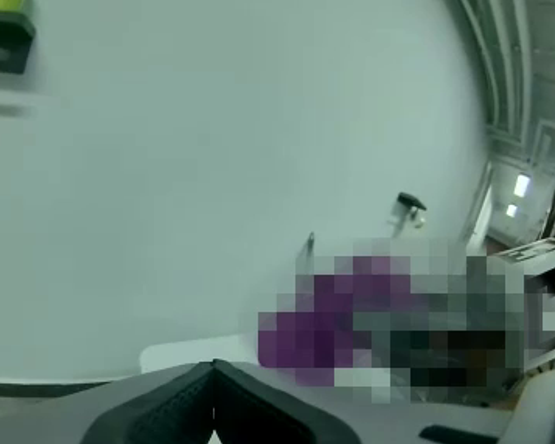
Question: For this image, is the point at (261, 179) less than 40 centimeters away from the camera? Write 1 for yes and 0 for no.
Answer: 0

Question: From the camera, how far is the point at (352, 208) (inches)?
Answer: 42.7 inches

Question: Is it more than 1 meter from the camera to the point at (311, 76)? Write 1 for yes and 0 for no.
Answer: 0

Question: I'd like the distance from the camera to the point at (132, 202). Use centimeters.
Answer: 49.2 centimeters

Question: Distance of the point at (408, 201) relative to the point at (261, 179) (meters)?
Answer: 1.023 meters

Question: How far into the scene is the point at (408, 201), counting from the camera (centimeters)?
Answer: 136.2 centimeters

